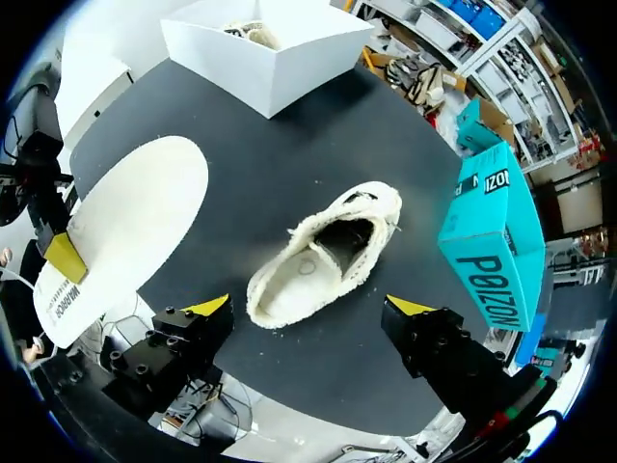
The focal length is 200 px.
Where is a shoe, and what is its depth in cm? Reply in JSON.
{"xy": [324, 256], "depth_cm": 20.0}
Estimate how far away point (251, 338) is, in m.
0.250
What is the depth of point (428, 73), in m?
1.000
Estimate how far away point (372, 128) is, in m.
0.356
